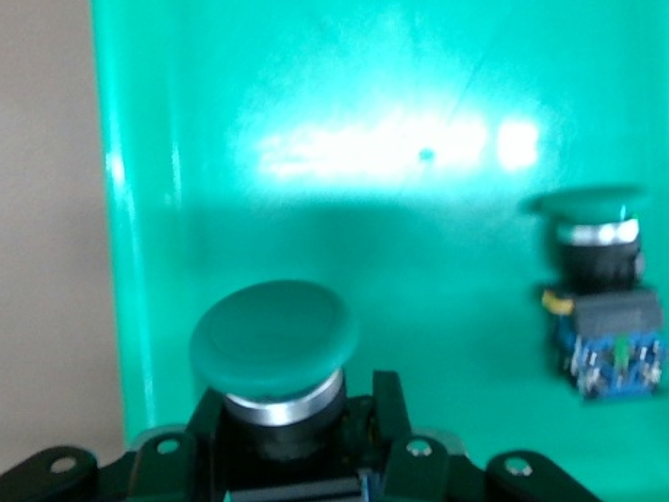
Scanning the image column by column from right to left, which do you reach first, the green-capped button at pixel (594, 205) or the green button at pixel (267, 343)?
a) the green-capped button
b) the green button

a)

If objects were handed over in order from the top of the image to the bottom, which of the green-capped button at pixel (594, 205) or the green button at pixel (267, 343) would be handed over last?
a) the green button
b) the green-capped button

a)

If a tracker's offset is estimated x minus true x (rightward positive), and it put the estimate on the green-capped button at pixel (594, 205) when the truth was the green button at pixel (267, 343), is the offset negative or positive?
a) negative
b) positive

b)

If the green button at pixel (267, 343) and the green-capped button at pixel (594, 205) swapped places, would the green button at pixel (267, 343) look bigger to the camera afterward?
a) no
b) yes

a)

